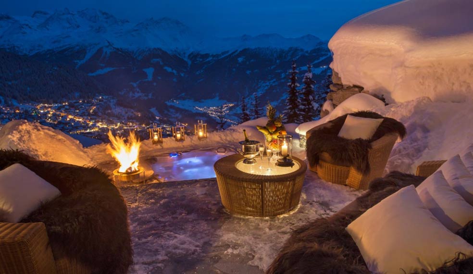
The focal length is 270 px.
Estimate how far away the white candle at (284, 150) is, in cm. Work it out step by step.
Endpoints: (283, 141), (284, 156)
Actual size ≈ 17.5 cm
Apparent size = √((284 - 283)² + (156 - 141)²) = 15 px
Distance = focal length · actual size / apparent size = 270 · 17.5 / 15 = 315.0 cm
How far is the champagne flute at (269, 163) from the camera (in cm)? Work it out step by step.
Endpoints: (268, 148), (268, 171)
Actual size ≈ 27.2 cm
Apparent size = 171 - 148 = 23 px
Distance = focal length · actual size / apparent size = 270 · 27.2 / 23 = 319.3 cm
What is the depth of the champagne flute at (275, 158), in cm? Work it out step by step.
Endpoints: (277, 149), (274, 165)
Actual size ≈ 19.5 cm
Apparent size = √((277 - 274)² + (165 - 149)²) = 16 px
Distance = focal length · actual size / apparent size = 270 · 19.5 / 16 = 329.1 cm
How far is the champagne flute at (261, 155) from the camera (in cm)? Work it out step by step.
Endpoints: (262, 143), (262, 167)
Actual size ≈ 28.3 cm
Apparent size = 167 - 143 = 24 px
Distance = focal length · actual size / apparent size = 270 · 28.3 / 24 = 318.4 cm
